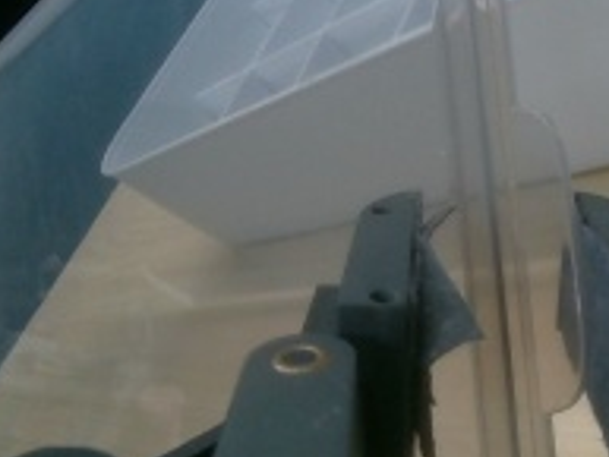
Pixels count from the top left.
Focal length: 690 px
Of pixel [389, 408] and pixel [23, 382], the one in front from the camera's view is pixel [389, 408].
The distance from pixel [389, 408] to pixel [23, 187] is 25.0 cm.
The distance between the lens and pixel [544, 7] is 16.7 cm.
